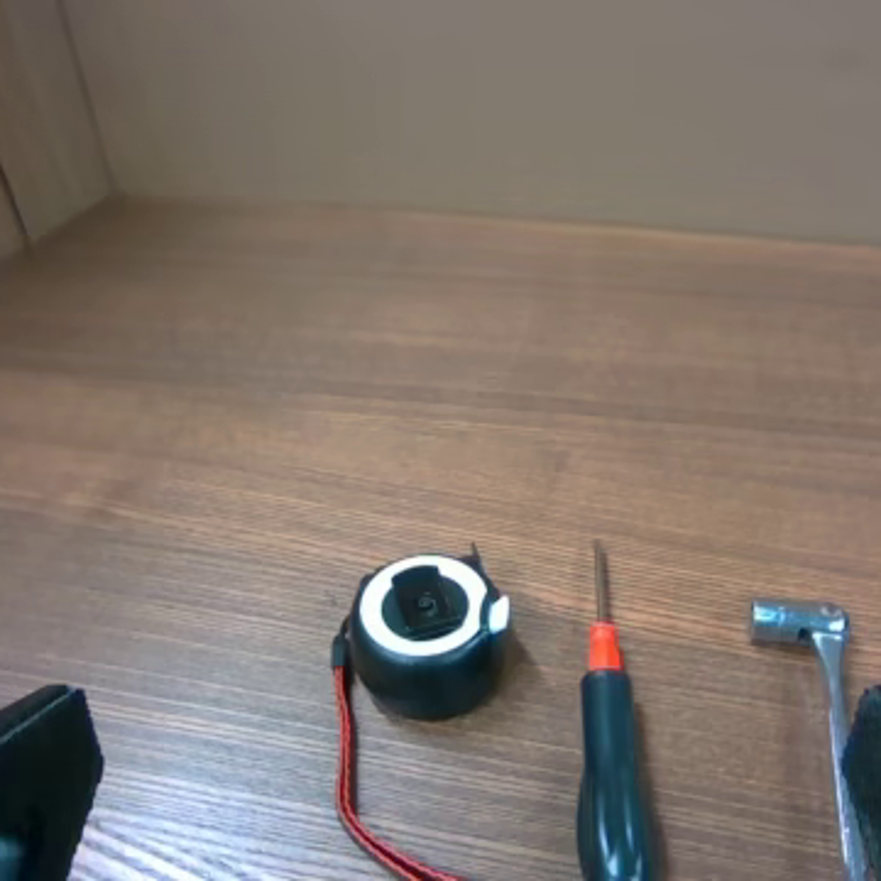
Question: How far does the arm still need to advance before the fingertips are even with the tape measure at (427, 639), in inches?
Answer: Along where the gripper points, the separation between its tips and the tape measure at (427, 639) is 5 inches.

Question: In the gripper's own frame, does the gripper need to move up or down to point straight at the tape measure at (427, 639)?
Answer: In the gripper's own frame, pointing straight at the tape measure at (427, 639) requires the gripper to move down.

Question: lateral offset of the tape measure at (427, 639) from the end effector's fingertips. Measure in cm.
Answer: The side offset from the fingertips to the tape measure at (427, 639) works out to 2 centimetres left.

